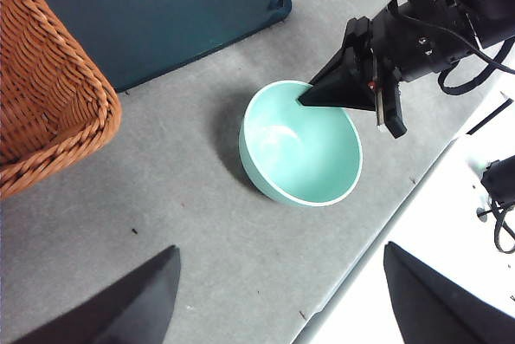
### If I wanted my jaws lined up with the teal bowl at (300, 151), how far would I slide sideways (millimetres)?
17mm right.

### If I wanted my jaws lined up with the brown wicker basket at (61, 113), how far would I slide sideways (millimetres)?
165mm left.

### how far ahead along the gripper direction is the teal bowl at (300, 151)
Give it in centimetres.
About 27.8cm.

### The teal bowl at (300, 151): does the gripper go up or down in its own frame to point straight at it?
Down.

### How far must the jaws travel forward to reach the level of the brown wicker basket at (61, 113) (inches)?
About 7.0in.

